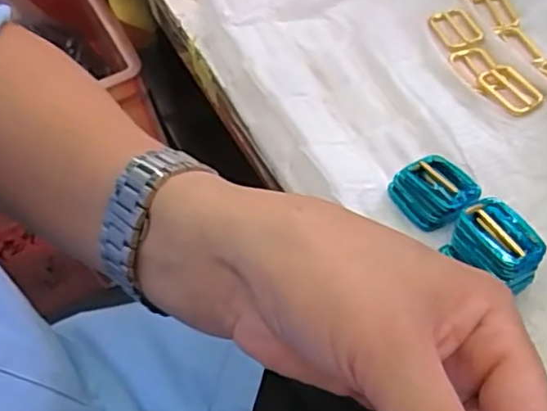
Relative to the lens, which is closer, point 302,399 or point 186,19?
point 302,399

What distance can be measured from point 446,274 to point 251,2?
361mm

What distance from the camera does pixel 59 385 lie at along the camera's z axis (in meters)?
0.240

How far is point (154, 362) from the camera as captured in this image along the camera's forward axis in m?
0.395

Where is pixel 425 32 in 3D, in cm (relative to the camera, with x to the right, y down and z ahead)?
(11.8, -13.2, 48.8)

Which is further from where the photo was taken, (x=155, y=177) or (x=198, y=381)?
(x=198, y=381)

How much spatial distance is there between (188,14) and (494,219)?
337 millimetres

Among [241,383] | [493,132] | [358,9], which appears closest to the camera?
[241,383]

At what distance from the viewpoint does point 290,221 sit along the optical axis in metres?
0.214

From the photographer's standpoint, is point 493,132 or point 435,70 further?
point 435,70

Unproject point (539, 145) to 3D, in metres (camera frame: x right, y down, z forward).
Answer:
(0.173, -0.039, 0.398)

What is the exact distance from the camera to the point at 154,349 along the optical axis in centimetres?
39.8

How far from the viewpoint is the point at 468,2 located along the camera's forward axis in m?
0.506

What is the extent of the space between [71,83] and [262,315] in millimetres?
177

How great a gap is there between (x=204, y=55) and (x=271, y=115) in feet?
0.353

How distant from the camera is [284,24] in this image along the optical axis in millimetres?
508

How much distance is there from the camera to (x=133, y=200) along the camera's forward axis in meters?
0.256

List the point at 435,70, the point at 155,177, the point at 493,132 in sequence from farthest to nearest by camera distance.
the point at 435,70, the point at 493,132, the point at 155,177

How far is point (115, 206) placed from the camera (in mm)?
260

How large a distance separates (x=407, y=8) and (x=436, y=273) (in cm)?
35.3

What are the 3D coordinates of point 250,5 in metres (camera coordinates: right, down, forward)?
(-0.016, -0.155, 0.515)

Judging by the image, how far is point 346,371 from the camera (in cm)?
19.5

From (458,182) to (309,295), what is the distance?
199 millimetres
